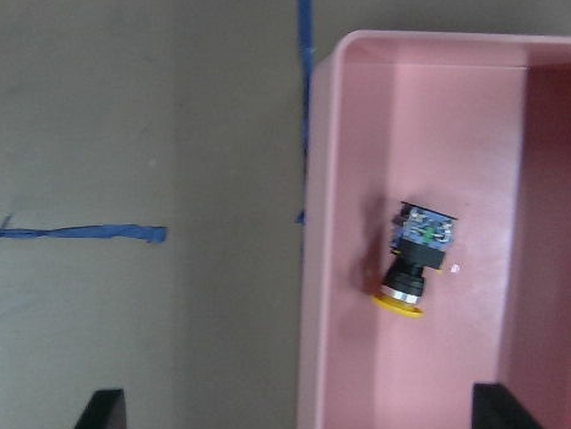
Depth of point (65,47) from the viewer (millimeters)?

366 mm

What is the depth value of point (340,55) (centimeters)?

29.6 cm

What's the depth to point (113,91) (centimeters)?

37.6 cm

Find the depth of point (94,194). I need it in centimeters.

38.8 cm

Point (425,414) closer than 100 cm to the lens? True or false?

true

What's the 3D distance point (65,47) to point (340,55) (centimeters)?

19.0 cm

